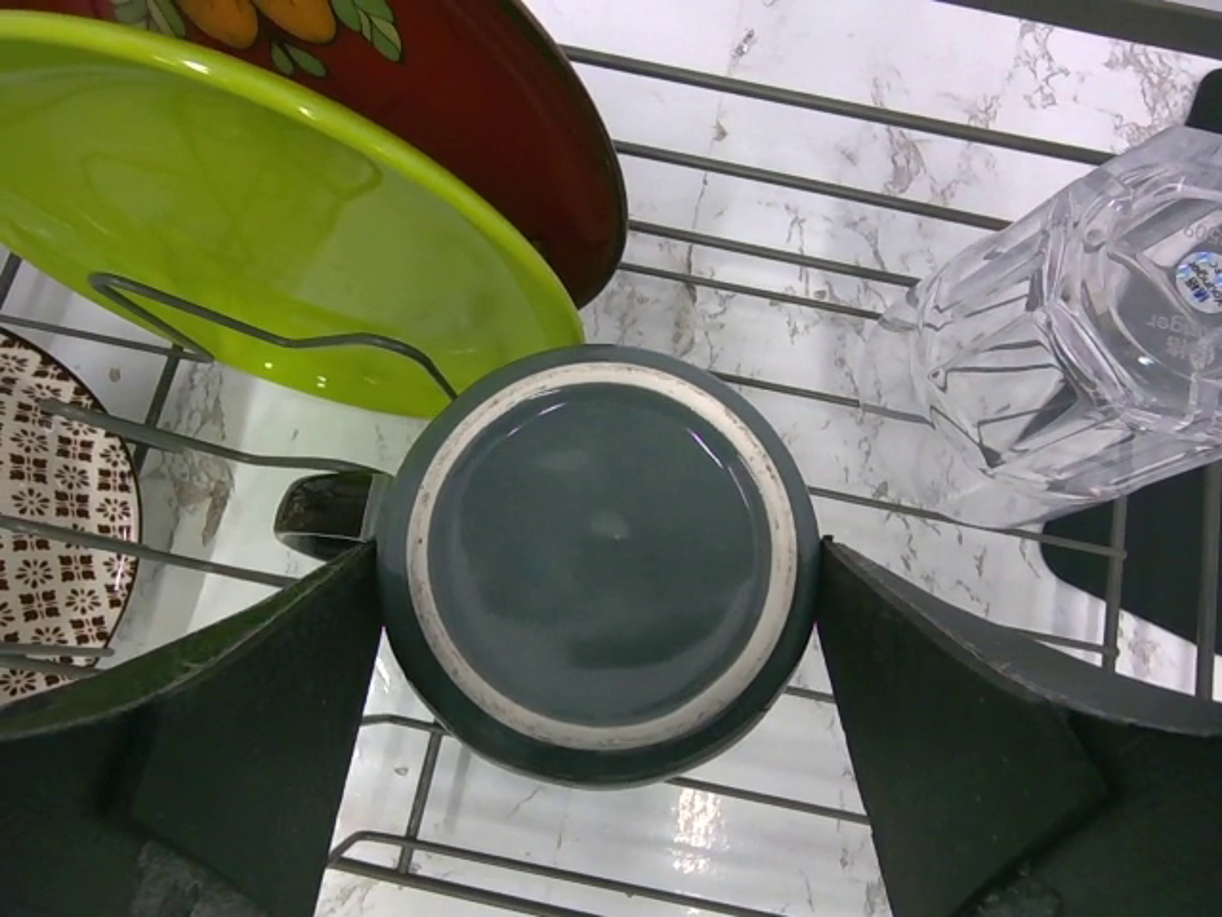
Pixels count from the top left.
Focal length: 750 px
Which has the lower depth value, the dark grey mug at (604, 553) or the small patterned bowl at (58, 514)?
Closer: the dark grey mug
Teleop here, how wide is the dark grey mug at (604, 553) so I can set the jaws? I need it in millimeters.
Probably around 78 mm.
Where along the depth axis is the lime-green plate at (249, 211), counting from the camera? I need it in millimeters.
Its depth is about 146 mm.
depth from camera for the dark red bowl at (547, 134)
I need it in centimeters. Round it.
It's about 15 cm away.
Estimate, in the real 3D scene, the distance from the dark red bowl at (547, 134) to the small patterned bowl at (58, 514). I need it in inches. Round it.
That's roughly 7 in.
